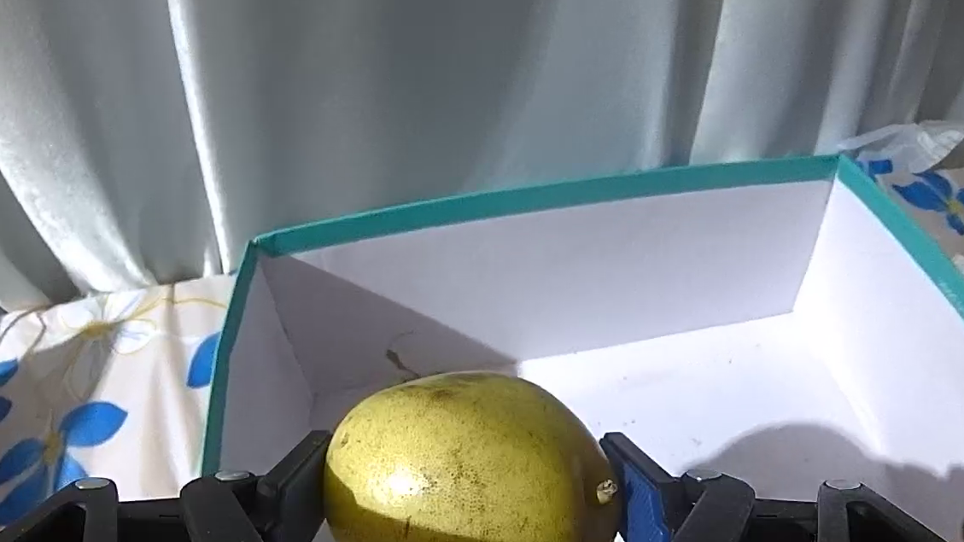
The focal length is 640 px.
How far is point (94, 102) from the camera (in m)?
0.31
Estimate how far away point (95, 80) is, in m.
0.30
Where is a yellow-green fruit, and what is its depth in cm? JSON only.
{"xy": [472, 492], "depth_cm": 10.6}
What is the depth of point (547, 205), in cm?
26.8
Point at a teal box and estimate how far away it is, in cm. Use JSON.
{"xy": [959, 324], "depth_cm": 20.1}
